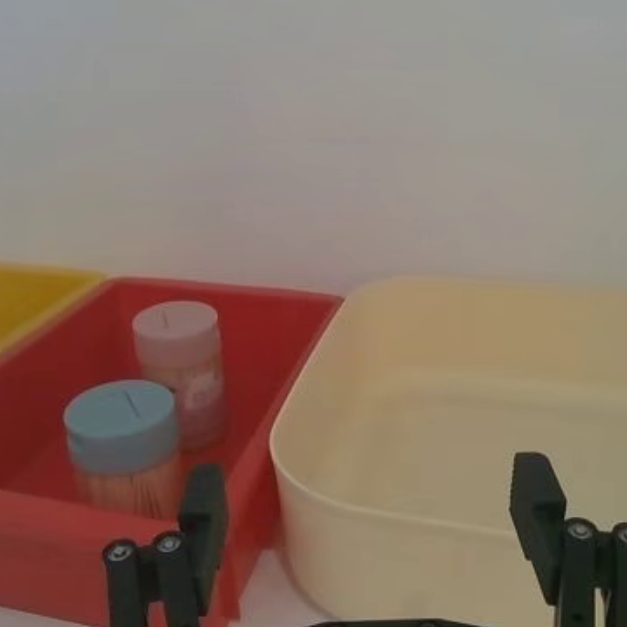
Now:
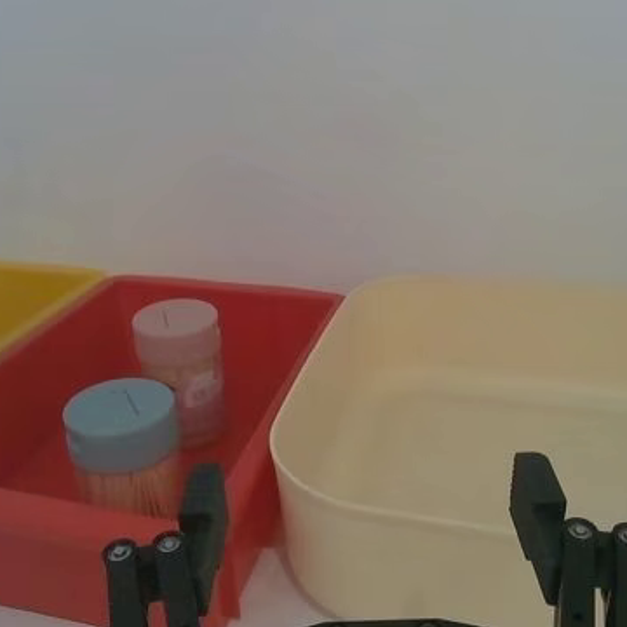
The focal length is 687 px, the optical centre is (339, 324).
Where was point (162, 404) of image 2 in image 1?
[163, 406]
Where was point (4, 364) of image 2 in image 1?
[4, 366]
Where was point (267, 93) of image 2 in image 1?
[267, 95]
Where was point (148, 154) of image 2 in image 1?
[149, 156]
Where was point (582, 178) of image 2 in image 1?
[581, 180]
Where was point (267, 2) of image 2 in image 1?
[267, 5]
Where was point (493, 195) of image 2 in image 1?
[492, 198]
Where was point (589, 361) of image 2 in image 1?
[588, 363]
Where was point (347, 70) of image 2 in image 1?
[346, 73]
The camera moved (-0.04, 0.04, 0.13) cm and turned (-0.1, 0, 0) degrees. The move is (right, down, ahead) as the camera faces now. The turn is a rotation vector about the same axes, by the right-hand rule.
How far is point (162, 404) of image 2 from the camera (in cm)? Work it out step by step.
In image 1: (163, 406)
Lens distortion: small
Without the rotation = (163, 406) rotated by (0.1, 0, 0) degrees = (163, 405)
Shift in x = 163 - 162 = 1 px, too small to triangulate
Depth ≈ 31.7 cm
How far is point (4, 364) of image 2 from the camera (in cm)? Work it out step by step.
In image 1: (4, 366)
Lens distortion: small
Without the rotation = (4, 366) rotated by (0.1, 0, 0) degrees = (4, 365)
Shift in y = 365 - 364 = 1 px, too small to triangulate
Depth ≈ 38.5 cm
